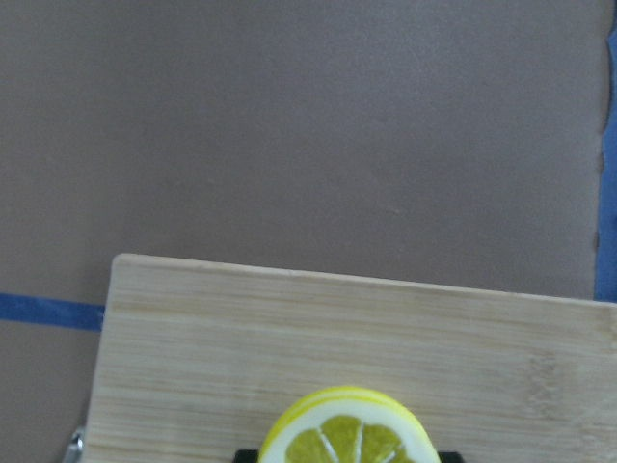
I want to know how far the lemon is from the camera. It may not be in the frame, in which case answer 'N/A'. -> 12.6 cm
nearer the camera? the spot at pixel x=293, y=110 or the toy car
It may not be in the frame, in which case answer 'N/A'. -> N/A
